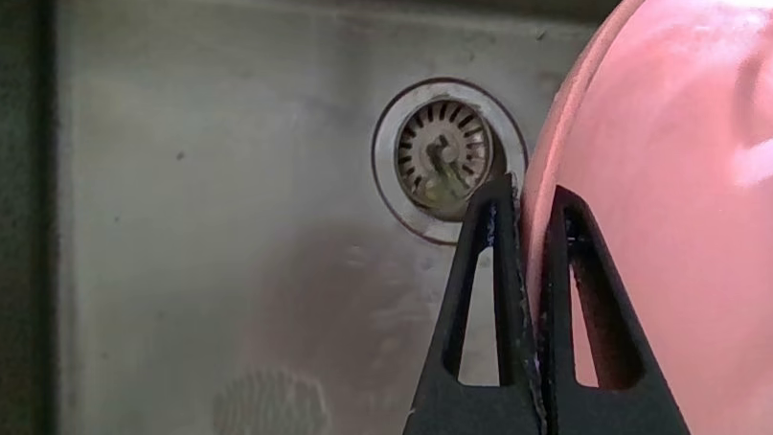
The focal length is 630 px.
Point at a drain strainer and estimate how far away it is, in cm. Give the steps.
Location: (447, 140)
Endpoints: (387, 204), (497, 103)
Apparent size = √((497 − 387)² + (204 − 103)²) = 149 px
Real size ≈ 10.1 cm
Depth = focal length × real size ÷ apparent size = 630 × 10.1 ÷ 149 = 42.7 cm
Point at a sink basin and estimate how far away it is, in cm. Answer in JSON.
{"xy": [149, 253], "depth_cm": 33.4}
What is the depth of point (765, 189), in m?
0.20
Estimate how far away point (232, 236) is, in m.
0.35
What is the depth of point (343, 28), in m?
0.37
